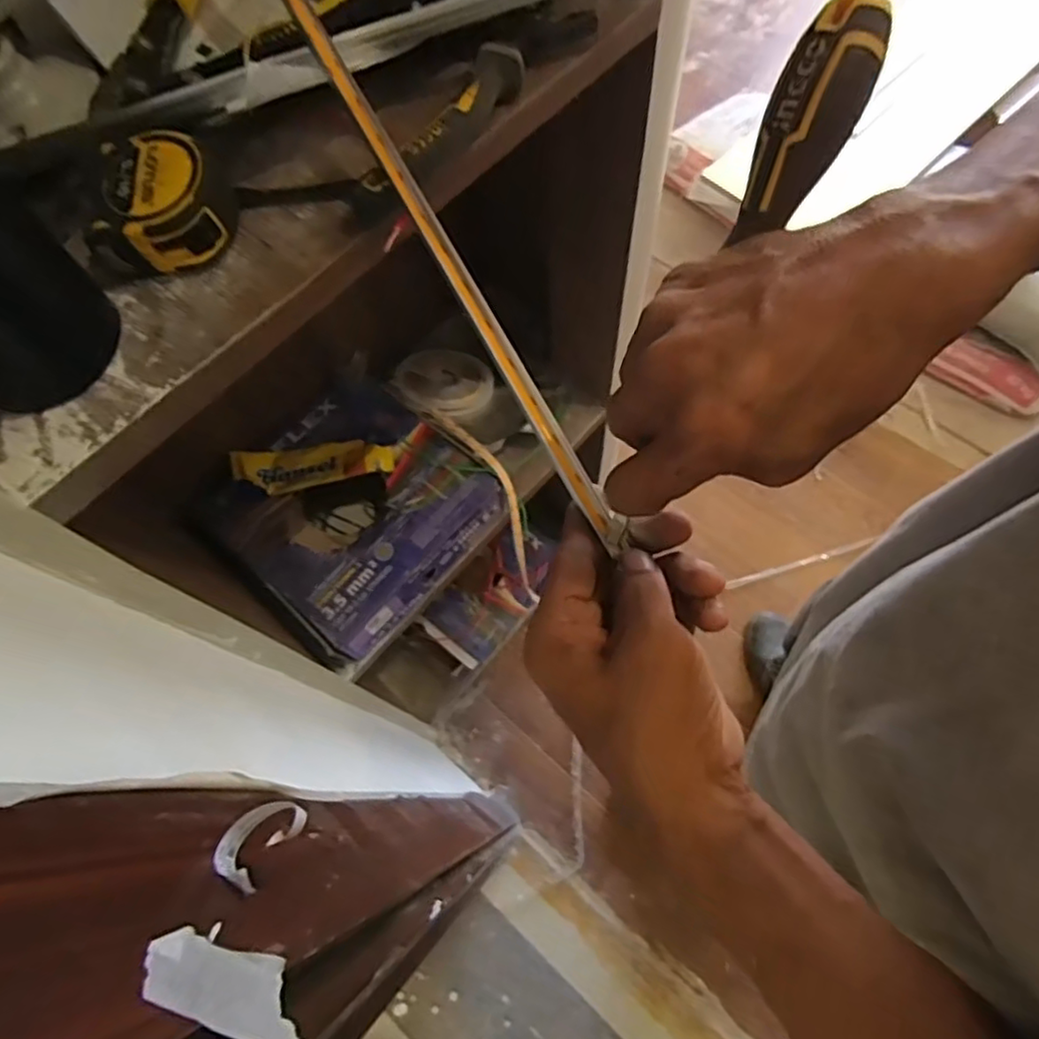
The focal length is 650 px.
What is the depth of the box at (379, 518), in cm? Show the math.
Endpoints: (455, 445), (283, 623)
Real span ≈ 29.5 cm
Span in pixels = √((455 − 283)² + (623 − 445)²) = 248 px
Depth = focal length × real span ÷ span in pixels = 650 × 29.5 ÷ 248 = 77.3 cm
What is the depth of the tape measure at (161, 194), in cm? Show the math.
Endpoints: (91, 206), (238, 206)
Real span ≈ 7.7 cm
Span in pixels = 238 − 91 = 147 px
Depth = focal length × real span ÷ span in pixels = 650 × 7.7 ÷ 147 = 34.0 cm
